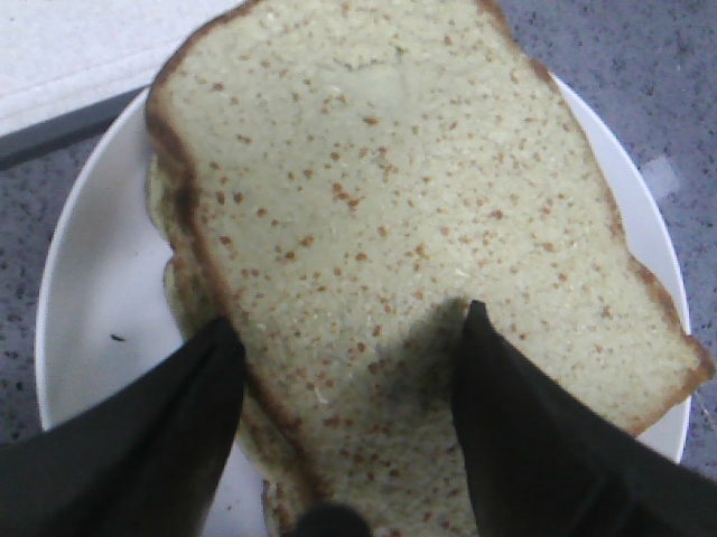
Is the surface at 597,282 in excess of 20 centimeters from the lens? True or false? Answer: false
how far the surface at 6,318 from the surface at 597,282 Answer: Approximately 15.1 centimeters.
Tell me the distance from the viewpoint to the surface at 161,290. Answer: Estimated at 14.3 centimeters.
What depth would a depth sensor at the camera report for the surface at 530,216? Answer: That's 14.2 centimeters.
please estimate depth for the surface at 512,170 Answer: Approximately 14.3 centimeters.
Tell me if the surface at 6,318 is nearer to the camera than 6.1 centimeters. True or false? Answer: false
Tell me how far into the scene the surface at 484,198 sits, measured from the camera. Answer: Depth: 13.8 centimeters.
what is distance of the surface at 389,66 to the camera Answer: That's 13.7 centimeters.
